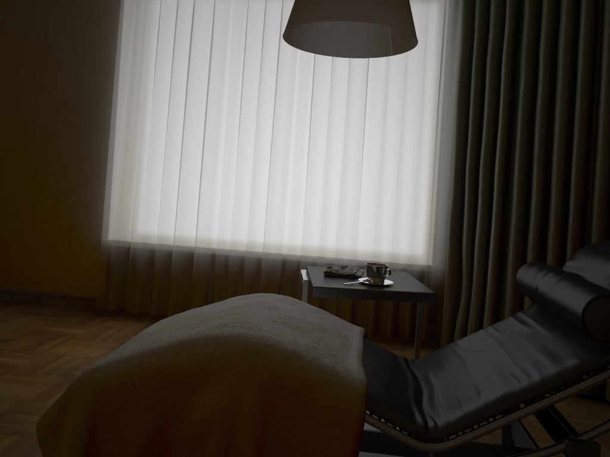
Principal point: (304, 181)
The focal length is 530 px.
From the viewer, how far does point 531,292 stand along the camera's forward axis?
1692 mm

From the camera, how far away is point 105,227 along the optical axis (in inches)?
132

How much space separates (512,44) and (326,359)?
6.83 feet

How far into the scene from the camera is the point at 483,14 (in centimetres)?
292

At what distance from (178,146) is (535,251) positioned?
215cm

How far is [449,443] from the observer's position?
4.37 ft

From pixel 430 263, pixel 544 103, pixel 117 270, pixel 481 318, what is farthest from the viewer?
pixel 117 270

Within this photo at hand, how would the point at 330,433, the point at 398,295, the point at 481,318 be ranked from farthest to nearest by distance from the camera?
the point at 481,318 > the point at 398,295 > the point at 330,433

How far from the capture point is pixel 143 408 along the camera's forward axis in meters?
1.39

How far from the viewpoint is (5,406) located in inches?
78.9

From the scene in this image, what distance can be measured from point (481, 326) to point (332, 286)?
1.17 metres

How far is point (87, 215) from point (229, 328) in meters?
2.34

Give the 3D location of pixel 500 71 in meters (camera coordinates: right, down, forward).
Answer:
(1.07, -0.60, 2.87)

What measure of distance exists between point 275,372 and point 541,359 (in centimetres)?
72

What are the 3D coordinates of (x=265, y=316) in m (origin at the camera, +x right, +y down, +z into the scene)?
(-0.12, 0.41, 1.61)

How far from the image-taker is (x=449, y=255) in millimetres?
3025

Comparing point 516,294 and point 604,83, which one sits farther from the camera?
point 516,294

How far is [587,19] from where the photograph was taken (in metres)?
2.49

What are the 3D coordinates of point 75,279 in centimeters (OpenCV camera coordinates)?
(-151, 65, 345)

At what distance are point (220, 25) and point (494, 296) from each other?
2.24 meters

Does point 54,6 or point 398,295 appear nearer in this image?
point 398,295

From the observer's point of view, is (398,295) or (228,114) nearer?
(398,295)

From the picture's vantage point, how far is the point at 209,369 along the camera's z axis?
137 cm
